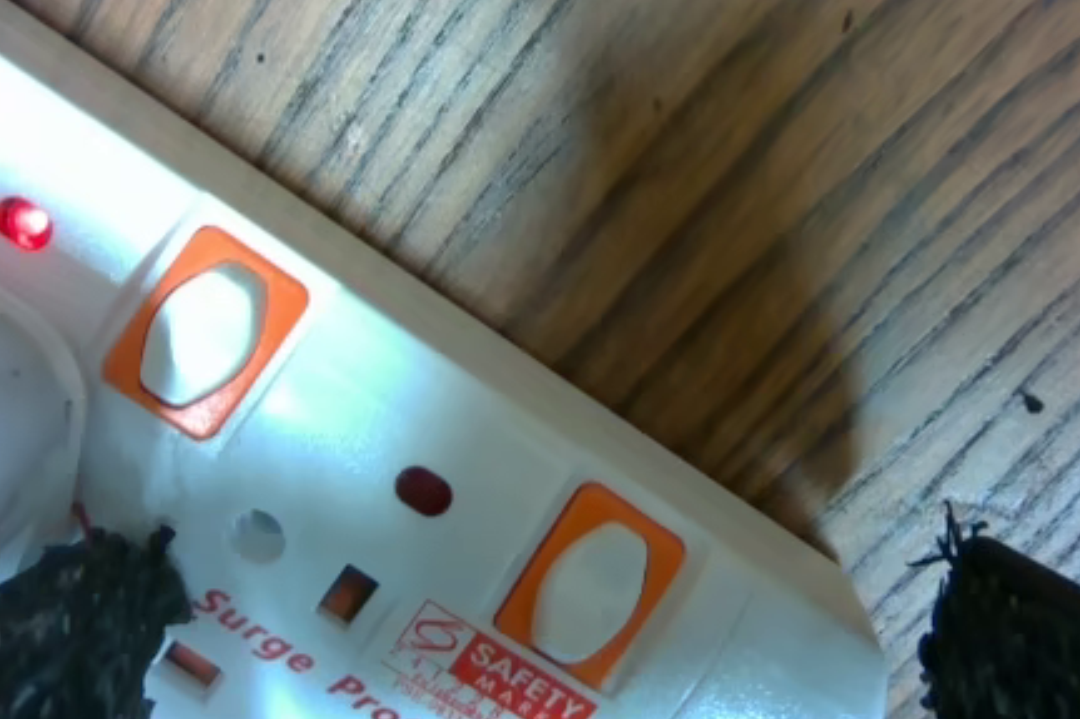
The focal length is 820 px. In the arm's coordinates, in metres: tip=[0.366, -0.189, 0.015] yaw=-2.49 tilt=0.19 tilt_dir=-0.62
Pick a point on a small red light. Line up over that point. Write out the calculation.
Small red light: at (23, 224)
Where the gripper would land: (553, 565)
Error right in the image ≈ -0.061 m
Error up in the image ≈ 0.040 m
Image right, in the arm's axes = (cos(yaw), sin(yaw)) = (cos(-2.49), sin(-2.49)) = (-0.795, -0.606)
Image up, in the arm's axes = (-sin(yaw), cos(yaw)) = (0.606, -0.795)
Move = error right × image right + error up × image up = -0.061 × (-0.795, -0.606) + 0.040 × (0.606, -0.795) = (0.073, 0.005) m
Goal = tip + move = (0.366, -0.189) + (0.073, 0.005) = (0.439, -0.184) m
Distance to move = √(0.073² + 0.005²) = 0.073 m
Lined up to begin with (within 0.02 m)? 0.073 ≥ 0.02, so no
